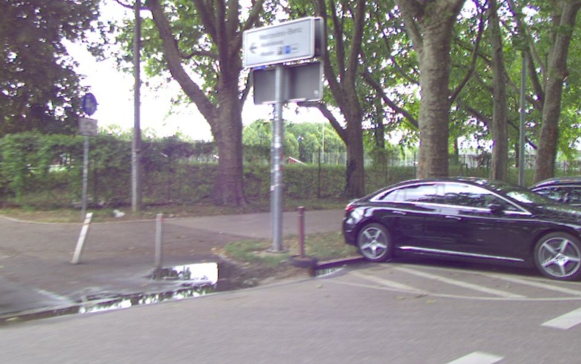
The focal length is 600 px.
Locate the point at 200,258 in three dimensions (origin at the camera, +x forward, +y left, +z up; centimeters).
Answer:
(1079, 163, -133)

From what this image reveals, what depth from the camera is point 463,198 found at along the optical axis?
1218 cm

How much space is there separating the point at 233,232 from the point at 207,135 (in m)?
7.31

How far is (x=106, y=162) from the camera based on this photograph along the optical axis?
1690 cm

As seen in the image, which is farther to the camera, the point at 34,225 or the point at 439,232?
the point at 34,225

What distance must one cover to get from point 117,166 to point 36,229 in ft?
15.2

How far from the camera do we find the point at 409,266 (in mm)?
10512

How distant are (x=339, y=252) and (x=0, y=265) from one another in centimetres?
602

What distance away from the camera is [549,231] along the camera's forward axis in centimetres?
970

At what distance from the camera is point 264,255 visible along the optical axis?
10680mm

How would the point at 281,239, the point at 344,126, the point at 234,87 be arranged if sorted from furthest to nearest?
the point at 344,126 > the point at 234,87 > the point at 281,239

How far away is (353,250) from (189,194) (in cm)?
952

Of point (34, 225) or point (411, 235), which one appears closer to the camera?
point (411, 235)

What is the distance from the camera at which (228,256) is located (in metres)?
11.0

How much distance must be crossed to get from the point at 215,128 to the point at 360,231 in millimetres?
9213

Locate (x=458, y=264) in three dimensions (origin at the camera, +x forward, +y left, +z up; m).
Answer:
(10.71, -2.80, -1.34)

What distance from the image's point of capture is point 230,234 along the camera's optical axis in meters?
13.4

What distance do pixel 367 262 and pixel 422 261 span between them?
1.05 meters

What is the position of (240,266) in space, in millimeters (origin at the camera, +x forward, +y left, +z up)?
(10674, 902, -1439)

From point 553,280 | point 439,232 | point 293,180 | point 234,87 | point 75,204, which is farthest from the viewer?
point 293,180

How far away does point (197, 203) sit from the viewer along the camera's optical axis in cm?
1881

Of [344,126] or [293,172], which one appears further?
[293,172]

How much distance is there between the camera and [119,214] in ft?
52.6
